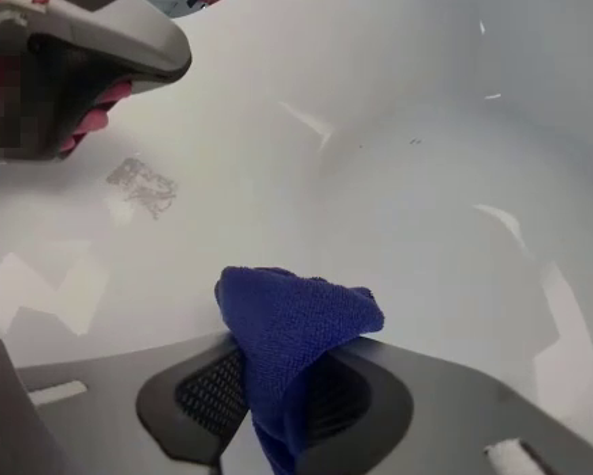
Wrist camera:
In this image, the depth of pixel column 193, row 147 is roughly 200 millimetres.
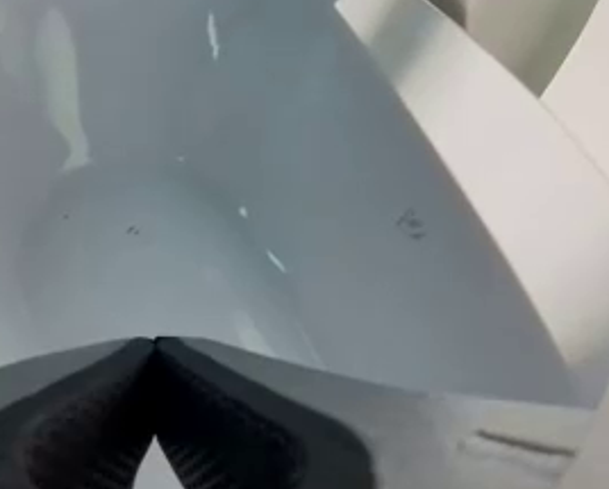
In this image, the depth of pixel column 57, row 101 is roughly 373 millimetres.
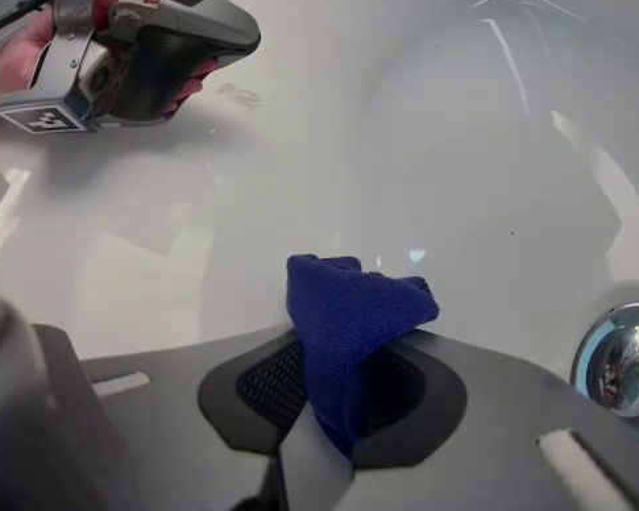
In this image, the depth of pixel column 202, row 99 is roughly 186 millimetres.
